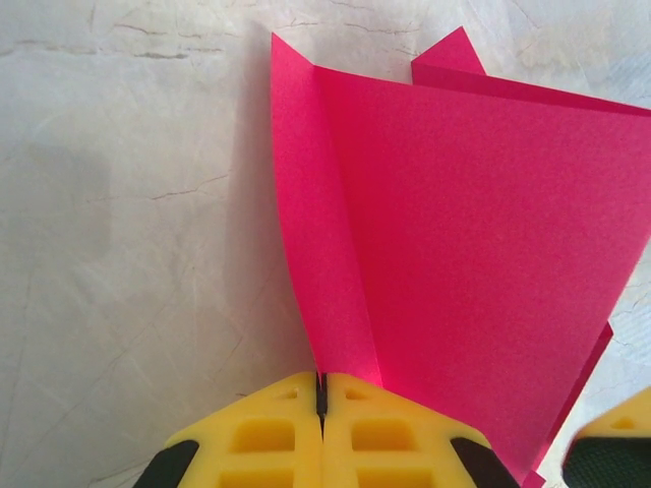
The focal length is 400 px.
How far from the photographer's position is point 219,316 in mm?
90

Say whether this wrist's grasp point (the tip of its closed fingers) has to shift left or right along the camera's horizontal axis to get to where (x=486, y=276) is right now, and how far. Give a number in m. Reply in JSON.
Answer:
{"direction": "right", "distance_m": 0.045}

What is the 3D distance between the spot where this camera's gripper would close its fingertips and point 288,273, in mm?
30

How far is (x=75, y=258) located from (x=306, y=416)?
0.051 m

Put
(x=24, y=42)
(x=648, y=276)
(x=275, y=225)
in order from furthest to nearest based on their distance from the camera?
1. (x=648, y=276)
2. (x=275, y=225)
3. (x=24, y=42)

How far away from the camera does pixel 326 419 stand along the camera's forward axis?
6.8cm

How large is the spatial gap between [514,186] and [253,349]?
78 mm

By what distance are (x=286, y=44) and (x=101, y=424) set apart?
0.091 meters

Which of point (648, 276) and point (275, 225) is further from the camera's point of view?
point (648, 276)

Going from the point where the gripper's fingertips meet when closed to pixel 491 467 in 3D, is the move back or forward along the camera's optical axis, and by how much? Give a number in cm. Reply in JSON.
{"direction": "back", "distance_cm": 3.8}

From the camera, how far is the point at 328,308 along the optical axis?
0.103m

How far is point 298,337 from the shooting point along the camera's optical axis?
10.3 centimetres

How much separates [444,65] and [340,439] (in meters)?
0.113

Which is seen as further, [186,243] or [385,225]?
[385,225]

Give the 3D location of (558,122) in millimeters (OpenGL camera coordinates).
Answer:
(61, 31, -101)

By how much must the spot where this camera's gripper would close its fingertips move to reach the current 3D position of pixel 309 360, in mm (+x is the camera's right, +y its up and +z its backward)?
(-3, 5, -13)

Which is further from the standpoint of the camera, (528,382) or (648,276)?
(648,276)

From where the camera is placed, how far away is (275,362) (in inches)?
3.91

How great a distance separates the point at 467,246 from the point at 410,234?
16 mm

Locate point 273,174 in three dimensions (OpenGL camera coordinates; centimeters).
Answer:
(-1.1, 1.7, -9.5)

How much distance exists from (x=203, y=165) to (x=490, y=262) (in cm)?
7.8

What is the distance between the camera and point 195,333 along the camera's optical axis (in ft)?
0.286

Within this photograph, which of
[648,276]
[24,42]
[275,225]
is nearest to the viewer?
[24,42]

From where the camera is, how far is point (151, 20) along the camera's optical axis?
77mm

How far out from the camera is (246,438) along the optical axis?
0.070 meters

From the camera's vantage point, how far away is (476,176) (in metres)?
0.103

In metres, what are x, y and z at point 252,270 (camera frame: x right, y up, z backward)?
(-0.016, -0.006, -0.094)
